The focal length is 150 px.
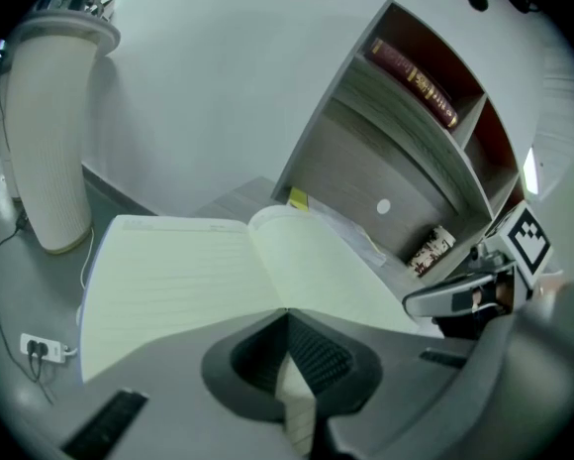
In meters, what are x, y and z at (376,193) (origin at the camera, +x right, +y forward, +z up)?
(0.271, 0.407, 0.112)

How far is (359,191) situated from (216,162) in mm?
448

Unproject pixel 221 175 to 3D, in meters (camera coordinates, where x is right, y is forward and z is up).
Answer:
(-0.210, 0.444, 0.174)

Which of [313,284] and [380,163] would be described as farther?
[380,163]

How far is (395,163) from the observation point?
355mm

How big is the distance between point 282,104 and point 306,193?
0.836ft

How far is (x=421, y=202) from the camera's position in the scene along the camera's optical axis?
39.3cm

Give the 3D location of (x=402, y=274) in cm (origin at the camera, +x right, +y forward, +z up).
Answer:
(33.4, 35.7, -12.5)

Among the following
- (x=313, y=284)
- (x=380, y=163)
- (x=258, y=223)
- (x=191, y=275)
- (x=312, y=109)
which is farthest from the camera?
(x=380, y=163)

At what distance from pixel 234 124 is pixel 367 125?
1.194 ft

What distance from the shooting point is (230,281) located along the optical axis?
0.124m

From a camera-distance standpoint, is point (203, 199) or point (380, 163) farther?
point (203, 199)

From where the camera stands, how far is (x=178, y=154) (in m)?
0.415

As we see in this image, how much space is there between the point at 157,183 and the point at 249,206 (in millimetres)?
528

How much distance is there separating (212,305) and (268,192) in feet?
0.895

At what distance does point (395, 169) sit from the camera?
363 millimetres

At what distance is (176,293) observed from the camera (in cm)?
10.1

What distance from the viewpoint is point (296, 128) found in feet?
1.164

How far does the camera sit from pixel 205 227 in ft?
0.492

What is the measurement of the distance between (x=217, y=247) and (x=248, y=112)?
0.400 m

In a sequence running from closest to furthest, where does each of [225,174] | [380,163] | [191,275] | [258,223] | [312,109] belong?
[191,275] → [258,223] → [312,109] → [380,163] → [225,174]

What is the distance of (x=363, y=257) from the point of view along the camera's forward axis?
11.98 inches

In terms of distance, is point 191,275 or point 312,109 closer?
point 191,275
